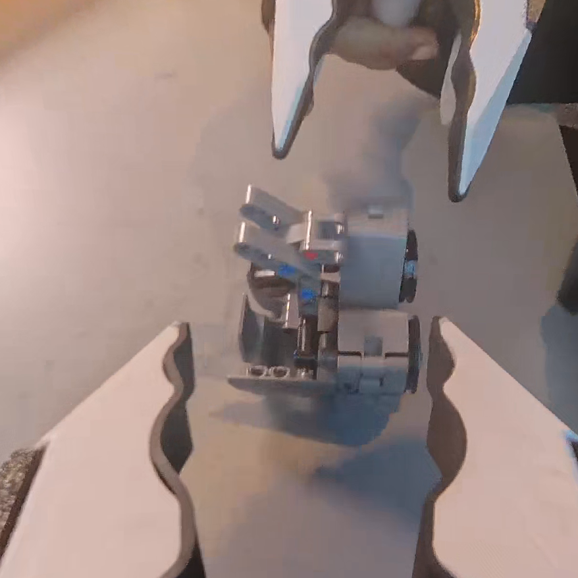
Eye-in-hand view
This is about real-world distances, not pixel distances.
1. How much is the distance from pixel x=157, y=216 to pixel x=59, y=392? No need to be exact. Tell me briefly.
I'd say 4 inches.
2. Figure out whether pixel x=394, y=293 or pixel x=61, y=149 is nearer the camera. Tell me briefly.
I'd say pixel x=394, y=293.
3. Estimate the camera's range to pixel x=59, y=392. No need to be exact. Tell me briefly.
8 inches from the camera.
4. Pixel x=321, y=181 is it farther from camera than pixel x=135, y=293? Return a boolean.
true
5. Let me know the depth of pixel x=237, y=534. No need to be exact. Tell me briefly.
Approximately 7 inches.
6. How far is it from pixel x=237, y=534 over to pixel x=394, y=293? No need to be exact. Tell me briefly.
Roughly 4 inches in a straight line.
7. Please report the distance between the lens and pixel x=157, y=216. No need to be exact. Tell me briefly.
I'd estimate 10 inches.
